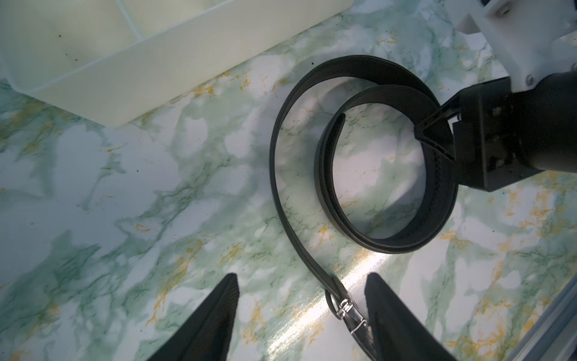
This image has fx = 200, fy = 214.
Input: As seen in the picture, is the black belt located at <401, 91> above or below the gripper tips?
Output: The black belt located at <401, 91> appears above the gripper tips in the picture.
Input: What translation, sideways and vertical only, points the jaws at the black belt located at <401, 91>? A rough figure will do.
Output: Shift 11 centimeters to the right and 6 centimeters up.
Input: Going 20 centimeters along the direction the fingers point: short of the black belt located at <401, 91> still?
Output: No.
